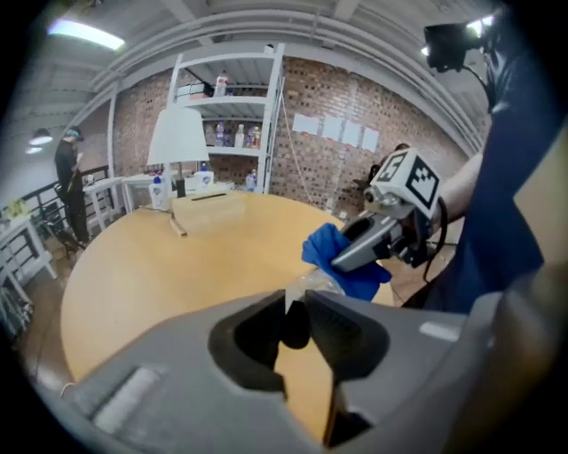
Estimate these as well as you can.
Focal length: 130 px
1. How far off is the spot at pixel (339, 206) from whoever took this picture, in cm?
181.8
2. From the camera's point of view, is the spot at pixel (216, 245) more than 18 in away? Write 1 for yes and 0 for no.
0
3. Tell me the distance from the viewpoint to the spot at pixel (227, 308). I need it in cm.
6.6
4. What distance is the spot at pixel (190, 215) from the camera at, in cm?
32.6
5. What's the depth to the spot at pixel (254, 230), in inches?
16.5
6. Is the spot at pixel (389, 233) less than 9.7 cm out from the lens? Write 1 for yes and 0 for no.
0
